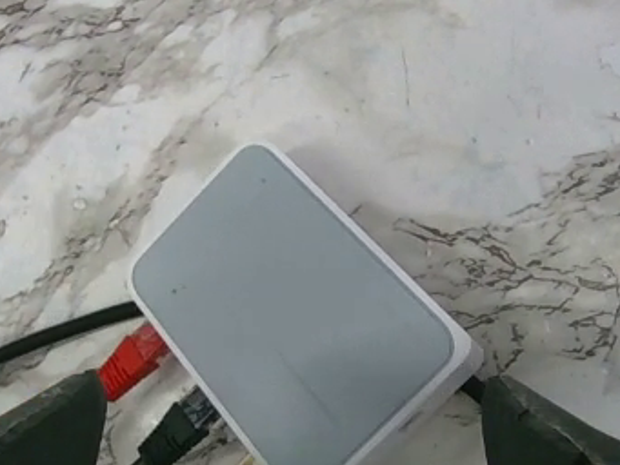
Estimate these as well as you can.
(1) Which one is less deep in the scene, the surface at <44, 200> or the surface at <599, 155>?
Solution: That's the surface at <599, 155>.
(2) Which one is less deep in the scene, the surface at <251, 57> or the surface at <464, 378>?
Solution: That's the surface at <464, 378>.
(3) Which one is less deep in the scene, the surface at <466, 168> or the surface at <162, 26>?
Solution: That's the surface at <466, 168>.
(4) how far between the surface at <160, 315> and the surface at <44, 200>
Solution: I'd say 94 mm.
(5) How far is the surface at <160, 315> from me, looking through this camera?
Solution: Somewhere near 231 mm.
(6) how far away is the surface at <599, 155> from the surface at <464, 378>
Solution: Around 80 mm.
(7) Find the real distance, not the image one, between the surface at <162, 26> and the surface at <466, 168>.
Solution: 131 mm or so.
